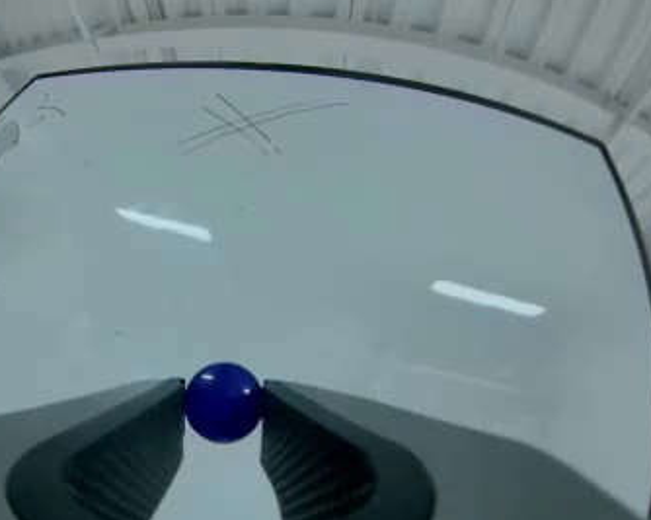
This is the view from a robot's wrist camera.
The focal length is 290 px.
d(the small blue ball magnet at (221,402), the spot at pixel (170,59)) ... 2.113 m
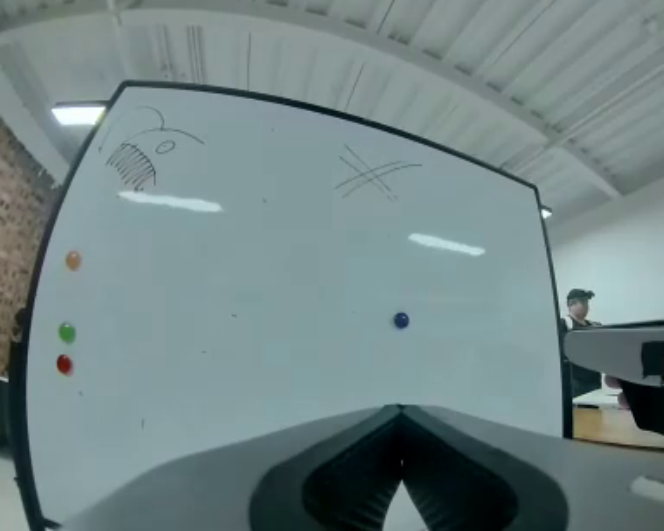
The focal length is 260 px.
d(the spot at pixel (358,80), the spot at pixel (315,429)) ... 2.258 m
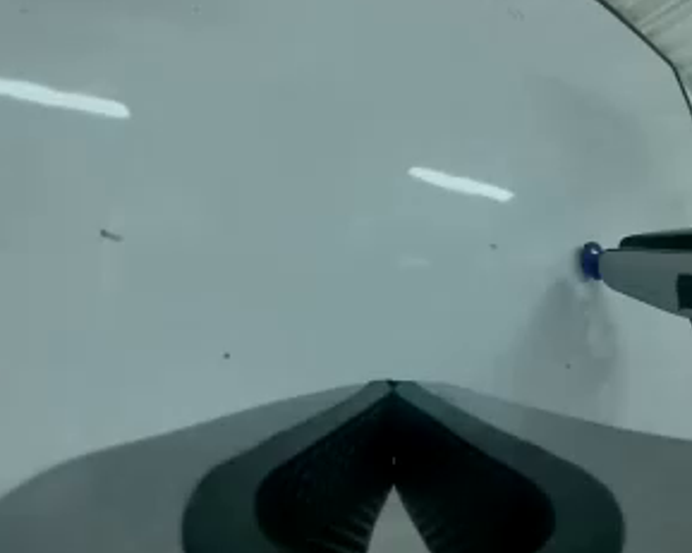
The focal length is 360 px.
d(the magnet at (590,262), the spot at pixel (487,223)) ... 0.096 m
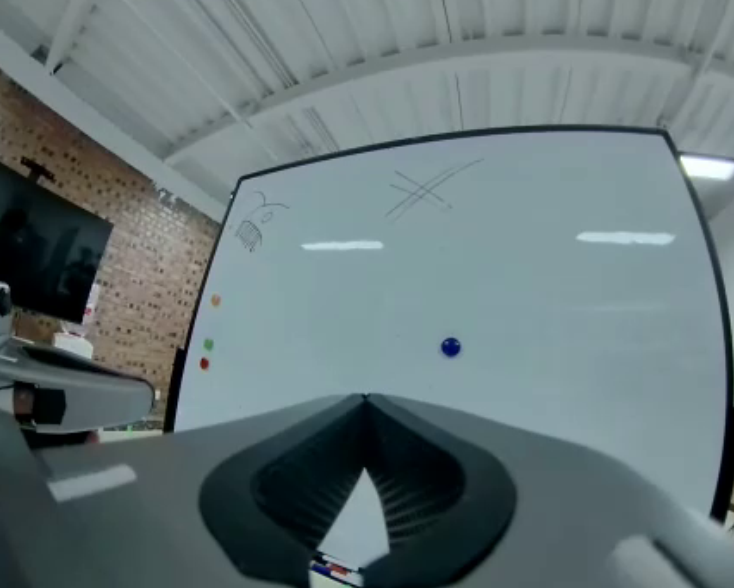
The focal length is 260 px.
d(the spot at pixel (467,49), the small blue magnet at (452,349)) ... 1.775 m
